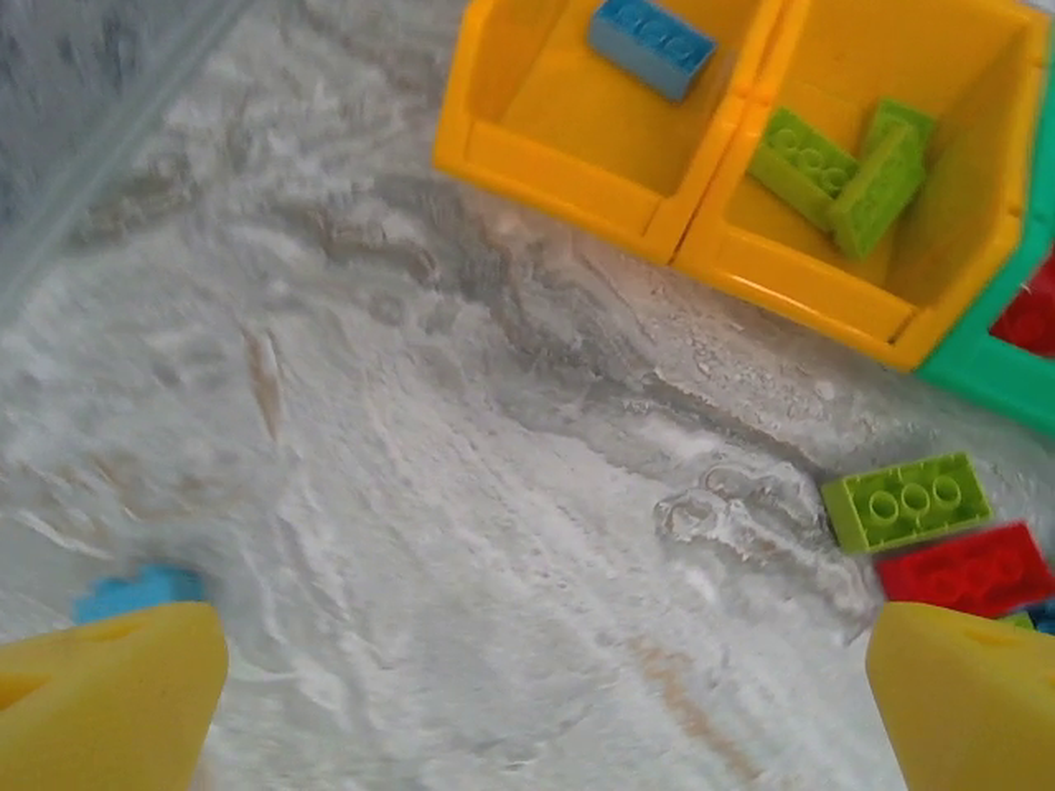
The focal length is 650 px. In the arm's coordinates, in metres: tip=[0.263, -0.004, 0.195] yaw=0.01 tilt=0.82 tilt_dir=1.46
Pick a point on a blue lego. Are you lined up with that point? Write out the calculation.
Blue lego: pixel (116, 597)
Spot straight below the gripper: (490, 642)
Offset right in the picture ≈ -0.132 m
Offset up in the picture ≈ 0.013 m
Picture right, in the arm's axes = (cos(yaw), sin(yaw)) = (cos(0.01), sin(0.01)) = (1.000, 0.010)
Picture up, in the arm's axes = (-sin(yaw), cos(yaw)) = (-0.010, 1.000)
Move = offset right · picture right + offset up · picture up = -0.132 · (1.000, 0.010) + 0.013 · (-0.010, 1.000) = (-0.132, 0.012) m
Goal = tip + move = (0.263, -0.004) + (-0.132, 0.012) = (0.131, 0.008) m
Distance to move = √((-0.132)² + 0.012²) = 0.133 m
Lined up (within 0.02 m)? 0.133 ≥ 0.02, so no
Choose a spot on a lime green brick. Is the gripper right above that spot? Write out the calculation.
Lime green brick: pixel (920, 501)
Spot straight below the gripper: (490, 642)
Offset right in the picture ≈ 0.187 m
Offset up in the picture ≈ 0.058 m
Picture right, in the arm's axes = (cos(yaw), sin(yaw)) = (cos(0.01), sin(0.01)) = (1.000, 0.010)
Picture up, in the arm's axes = (-sin(yaw), cos(yaw)) = (-0.010, 1.000)
Move = offset right · picture right + offset up · picture up = 0.187 · (1.000, 0.010) + 0.058 · (-0.010, 1.000) = (0.186, 0.060) m
Goal = tip + move = (0.263, -0.004) + (0.186, 0.060) = (0.449, 0.056) m
Distance to move = √(0.186² + 0.060²) = 0.195 m
Lined up (within 0.02 m)? 0.195 ≥ 0.02, so no
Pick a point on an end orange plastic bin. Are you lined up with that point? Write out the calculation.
End orange plastic bin: pixel (544, 124)
Spot straight below the gripper: (490, 642)
Offset right in the picture ≈ 0.022 m
Offset up in the picture ≈ 0.259 m
Picture right, in the arm's axes = (cos(yaw), sin(yaw)) = (cos(0.01), sin(0.01)) = (1.000, 0.010)
Picture up, in the arm's axes = (-sin(yaw), cos(yaw)) = (-0.010, 1.000)
Move = offset right · picture right + offset up · picture up = 0.022 · (1.000, 0.010) + 0.259 · (-0.010, 1.000) = (0.019, 0.259) m
Goal = tip + move = (0.263, -0.004) + (0.019, 0.259) = (0.282, 0.255) m
Distance to move = √(0.019² + 0.259²) = 0.260 m
Lined up (within 0.02 m)? 0.260 ≥ 0.02, so no
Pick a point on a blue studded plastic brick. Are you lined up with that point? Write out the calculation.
Blue studded plastic brick: pixel (635, 33)
Spot straight below the gripper: (490, 642)
Offset right in the picture ≈ 0.068 m
Offset up in the picture ≈ 0.303 m
Picture right, in the arm's axes = (cos(yaw), sin(yaw)) = (cos(0.01), sin(0.01)) = (1.000, 0.010)
Picture up, in the arm's axes = (-sin(yaw), cos(yaw)) = (-0.010, 1.000)
Move = offset right · picture right + offset up · picture up = 0.068 · (1.000, 0.010) + 0.303 · (-0.010, 1.000) = (0.065, 0.304) m
Goal = tip + move = (0.263, -0.004) + (0.065, 0.304) = (0.328, 0.300) m
Distance to move = √(0.065² + 0.304²) = 0.311 m
Lined up (within 0.02 m)? 0.311 ≥ 0.02, so no
